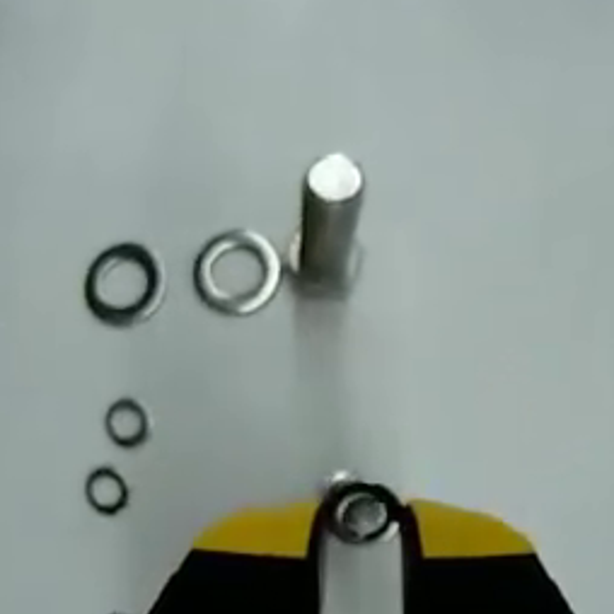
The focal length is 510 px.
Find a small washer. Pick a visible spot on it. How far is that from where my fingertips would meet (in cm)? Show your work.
Where the fingertips would meet: pixel (361, 514), depth ~ 12.5 cm
Small washer: pixel (240, 240), depth ~ 21.0 cm
Ahead = object depth - fingertip depth = 21.0 - 12.5 = 8.5 cm
Right of the fingertips ~ -4.8 cm
Down from the fingertips ~ -7.8 cm
Total distance = sqrt(ahead**2 + right**2 + down**2) = sqrt(8.5**2 + (-4.8)**2 + (-7.8)**2) = 12.5 cm
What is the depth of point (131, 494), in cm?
16.8
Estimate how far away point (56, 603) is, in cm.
14.7
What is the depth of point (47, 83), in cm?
23.6
